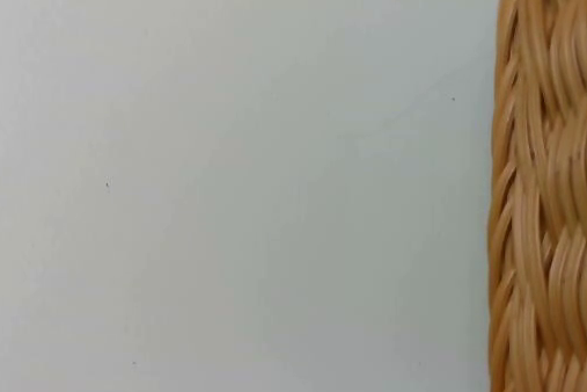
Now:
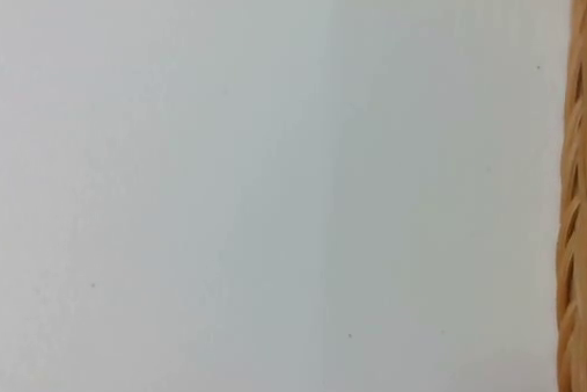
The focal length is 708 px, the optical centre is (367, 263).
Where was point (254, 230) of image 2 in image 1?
[226, 42]
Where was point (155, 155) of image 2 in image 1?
out of view
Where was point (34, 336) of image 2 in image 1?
[99, 64]
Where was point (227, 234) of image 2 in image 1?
[210, 40]
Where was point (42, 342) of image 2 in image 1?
[103, 68]
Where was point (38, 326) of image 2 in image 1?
[103, 60]
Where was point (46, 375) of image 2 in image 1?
[103, 85]
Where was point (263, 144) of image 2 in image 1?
out of view
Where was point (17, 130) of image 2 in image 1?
out of view
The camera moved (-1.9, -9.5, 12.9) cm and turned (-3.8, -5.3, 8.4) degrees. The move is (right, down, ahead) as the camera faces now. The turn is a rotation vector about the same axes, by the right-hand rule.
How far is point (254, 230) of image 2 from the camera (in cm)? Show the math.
Same point in image 1: (226, 42)
Lens distortion: small
Without the rotation = (226, 42) rotated by (3.8, 5.3, -8.4) degrees = (256, 12)
Parallax in y = 12 − 230 = -218 px
Pixels from centre = 12 − 263 = -251 px
Depth = (focal length × move down − pixels from centre × move ahead) / parallax = (708 × (-9.5) − (-251) × 12.9) / (-218) = (-6726 − (-3237.9)) / (-218) = -3488.1 / (-218) = 16.0 cm
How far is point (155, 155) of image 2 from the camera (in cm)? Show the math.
Same point in image 1: out of view, so can't triangulate
Estimated depth ≈ 15.9 cm
